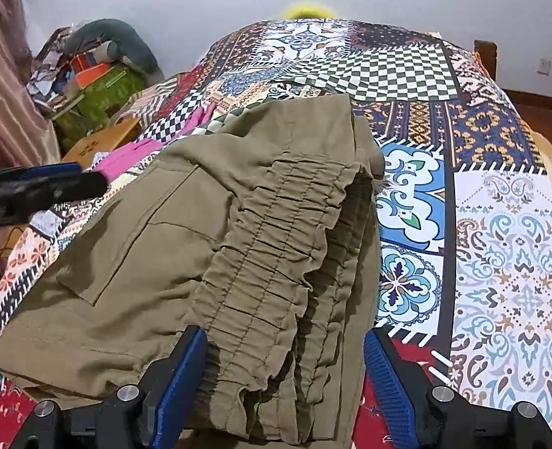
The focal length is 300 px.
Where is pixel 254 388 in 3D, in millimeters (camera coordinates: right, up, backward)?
(-9, -62, -104)

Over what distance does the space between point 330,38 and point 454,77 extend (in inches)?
12.52

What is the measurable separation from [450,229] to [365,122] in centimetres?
12.7

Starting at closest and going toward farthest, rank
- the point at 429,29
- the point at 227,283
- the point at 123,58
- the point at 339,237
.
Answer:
the point at 227,283 < the point at 339,237 < the point at 429,29 < the point at 123,58

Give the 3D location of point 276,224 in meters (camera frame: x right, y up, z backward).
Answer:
(0.000, 0.000, -0.153)

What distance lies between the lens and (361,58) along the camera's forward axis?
47.4 centimetres

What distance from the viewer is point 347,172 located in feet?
0.552

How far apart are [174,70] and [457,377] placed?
187.1 cm

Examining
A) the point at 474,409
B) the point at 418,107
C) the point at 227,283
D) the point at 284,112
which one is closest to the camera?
the point at 474,409

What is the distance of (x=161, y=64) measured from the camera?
152.8 cm

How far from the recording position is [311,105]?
29.3cm

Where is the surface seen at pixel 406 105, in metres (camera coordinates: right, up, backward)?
(0.165, 0.157, -0.348)

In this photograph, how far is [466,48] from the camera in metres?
1.104

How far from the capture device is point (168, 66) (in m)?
1.533

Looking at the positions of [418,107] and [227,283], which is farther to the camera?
[418,107]

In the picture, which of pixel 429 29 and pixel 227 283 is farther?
pixel 429 29

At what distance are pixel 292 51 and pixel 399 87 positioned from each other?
0.942 ft

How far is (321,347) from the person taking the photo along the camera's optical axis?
0.124 metres

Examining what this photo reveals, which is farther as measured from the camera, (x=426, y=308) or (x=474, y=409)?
(x=426, y=308)

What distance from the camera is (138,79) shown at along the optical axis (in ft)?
5.055

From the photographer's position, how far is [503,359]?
12.1 centimetres

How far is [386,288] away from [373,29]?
62.2 cm

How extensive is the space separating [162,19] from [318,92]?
1.481 m
